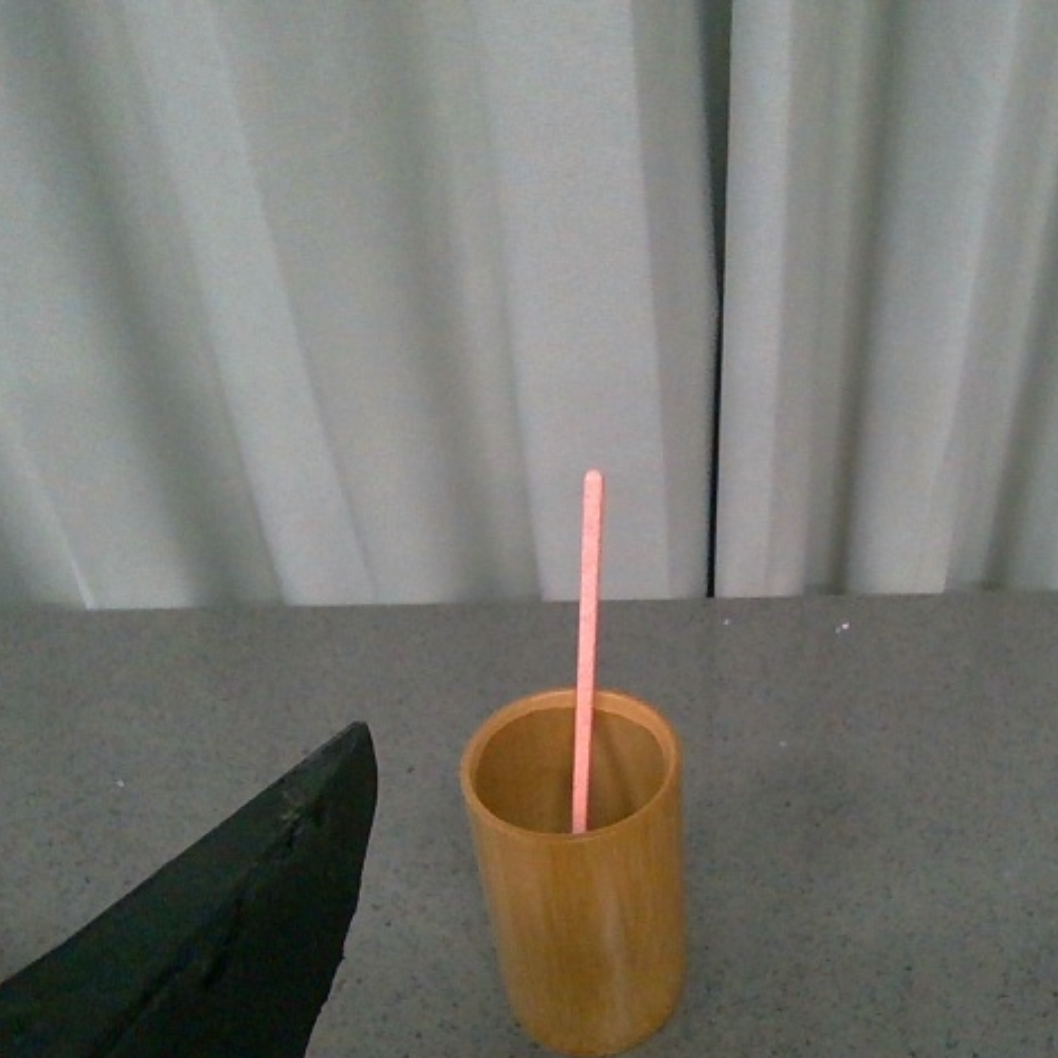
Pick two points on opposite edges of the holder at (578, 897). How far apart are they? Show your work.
Actual size ≈ 7.4 cm
Edges: (481, 874), (681, 870)
Size in pixels = sqrt((681 - 481)^2 + (874 - 870)^2) = 200 px
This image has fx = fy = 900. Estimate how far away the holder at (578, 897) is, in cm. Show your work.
Distance = focal length * actual size / size in pixels = 900 * 7.4 / 200 = 33.3 cm
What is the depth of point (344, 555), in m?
0.640
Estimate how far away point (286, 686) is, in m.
0.578
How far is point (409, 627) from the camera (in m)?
0.633
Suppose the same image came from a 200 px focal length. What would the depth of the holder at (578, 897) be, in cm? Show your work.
Distance = focal length * actual size / size in pixels = 200 * 7.4 / 200 = 7.4 cm
